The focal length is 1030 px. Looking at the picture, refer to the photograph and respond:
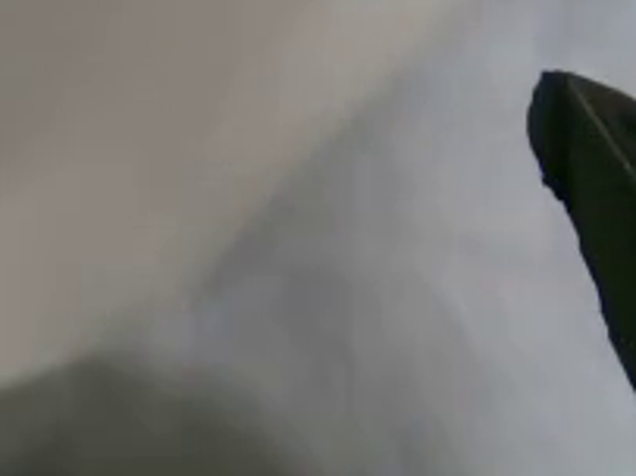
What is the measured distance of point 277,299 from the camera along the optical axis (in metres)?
0.78

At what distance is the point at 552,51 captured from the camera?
2.552ft

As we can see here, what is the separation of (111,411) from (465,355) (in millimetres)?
262

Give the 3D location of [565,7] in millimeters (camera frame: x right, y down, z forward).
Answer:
(172, -167, 778)

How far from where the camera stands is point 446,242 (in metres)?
0.78

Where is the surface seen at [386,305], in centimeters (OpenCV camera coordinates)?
(4.5, 4.7, 77.9)

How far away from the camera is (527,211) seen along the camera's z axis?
77.6cm

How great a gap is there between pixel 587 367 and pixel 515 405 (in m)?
0.05

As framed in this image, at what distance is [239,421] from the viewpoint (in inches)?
30.75

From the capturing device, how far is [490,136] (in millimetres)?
780

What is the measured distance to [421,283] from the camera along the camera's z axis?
2.555 feet

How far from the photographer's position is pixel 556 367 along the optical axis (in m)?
0.77

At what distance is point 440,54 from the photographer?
78.4 cm

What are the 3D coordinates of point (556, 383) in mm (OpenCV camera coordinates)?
(155, 97, 769)
